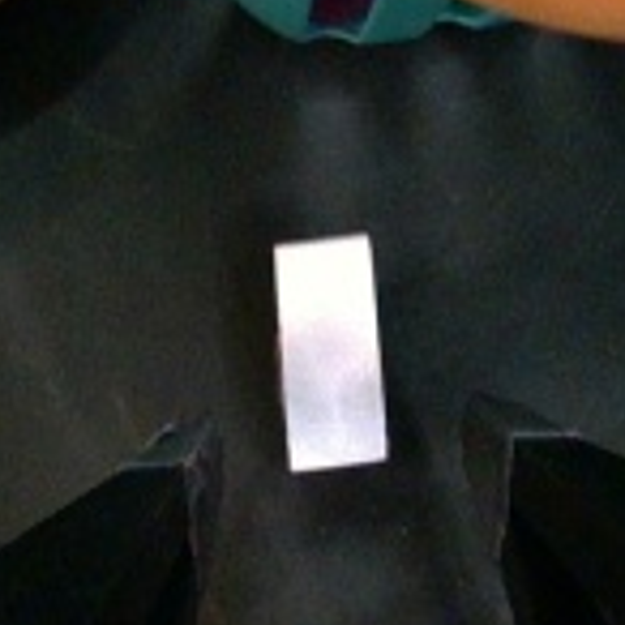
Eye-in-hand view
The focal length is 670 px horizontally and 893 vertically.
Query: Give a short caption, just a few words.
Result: White rectangular object on dark surface
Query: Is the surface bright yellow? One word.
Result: No
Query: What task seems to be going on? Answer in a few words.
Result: picking up a white block
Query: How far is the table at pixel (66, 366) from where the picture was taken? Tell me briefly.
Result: About 0.168 m from the camera.
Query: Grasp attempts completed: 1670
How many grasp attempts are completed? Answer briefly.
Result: 1670 grasp attempts
